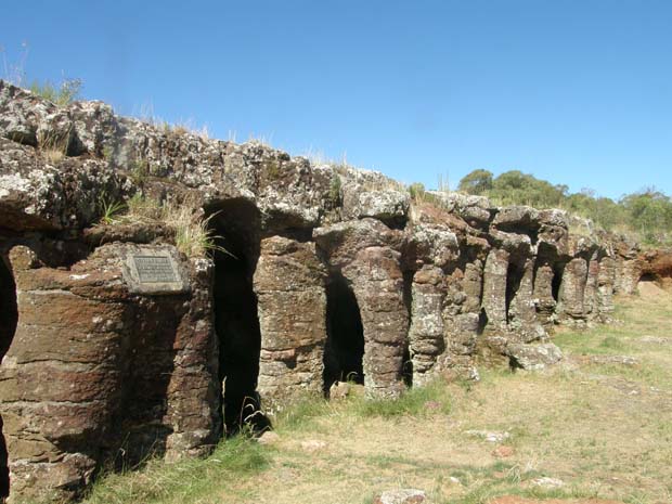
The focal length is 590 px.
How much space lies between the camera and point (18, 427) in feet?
17.6

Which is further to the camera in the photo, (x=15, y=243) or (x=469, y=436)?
(x=469, y=436)

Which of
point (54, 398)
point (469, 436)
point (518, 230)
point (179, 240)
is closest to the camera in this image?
point (54, 398)

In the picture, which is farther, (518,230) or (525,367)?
(518,230)

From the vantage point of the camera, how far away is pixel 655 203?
136 ft

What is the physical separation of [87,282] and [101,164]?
5.32ft

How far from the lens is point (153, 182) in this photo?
300 inches

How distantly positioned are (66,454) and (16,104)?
3.55 metres

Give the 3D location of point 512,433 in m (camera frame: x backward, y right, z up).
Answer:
(-8.40, 2.49, -2.56)

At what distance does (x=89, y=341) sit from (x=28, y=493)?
4.60 ft

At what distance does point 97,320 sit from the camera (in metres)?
5.64

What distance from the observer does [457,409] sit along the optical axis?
9539 mm

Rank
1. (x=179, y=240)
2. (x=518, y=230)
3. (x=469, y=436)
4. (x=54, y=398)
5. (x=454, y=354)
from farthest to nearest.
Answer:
(x=518, y=230) → (x=454, y=354) → (x=469, y=436) → (x=179, y=240) → (x=54, y=398)

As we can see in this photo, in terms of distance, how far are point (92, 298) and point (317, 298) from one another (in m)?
4.39

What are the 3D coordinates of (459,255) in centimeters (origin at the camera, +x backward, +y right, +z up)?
(-1134, 235, -6)

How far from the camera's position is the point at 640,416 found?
9188 millimetres

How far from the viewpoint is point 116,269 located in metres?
6.00

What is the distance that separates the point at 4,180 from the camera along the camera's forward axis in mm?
5449

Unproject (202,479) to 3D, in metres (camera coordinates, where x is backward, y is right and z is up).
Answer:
(-6.14, -1.39, -2.36)

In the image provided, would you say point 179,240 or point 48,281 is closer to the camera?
point 48,281

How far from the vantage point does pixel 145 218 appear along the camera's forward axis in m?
6.81

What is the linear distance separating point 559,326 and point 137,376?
17145mm

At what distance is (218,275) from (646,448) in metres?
7.59
